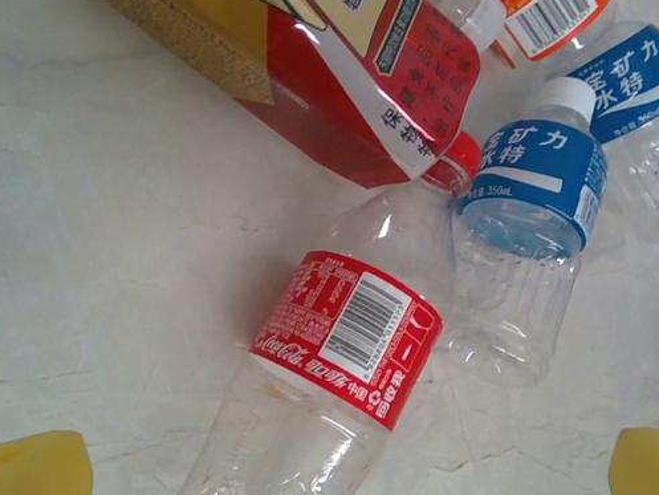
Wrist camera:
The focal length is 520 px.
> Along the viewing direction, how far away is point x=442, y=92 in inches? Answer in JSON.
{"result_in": 7.4}
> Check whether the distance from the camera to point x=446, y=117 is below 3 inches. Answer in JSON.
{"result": false}
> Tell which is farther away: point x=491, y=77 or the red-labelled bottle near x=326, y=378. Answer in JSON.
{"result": "point x=491, y=77"}
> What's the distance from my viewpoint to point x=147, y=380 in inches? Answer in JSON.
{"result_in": 7.7}
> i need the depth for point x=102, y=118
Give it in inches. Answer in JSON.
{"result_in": 7.5}
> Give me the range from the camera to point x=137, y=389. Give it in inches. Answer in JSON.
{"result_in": 7.6}
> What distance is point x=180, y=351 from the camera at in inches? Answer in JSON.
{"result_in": 7.9}
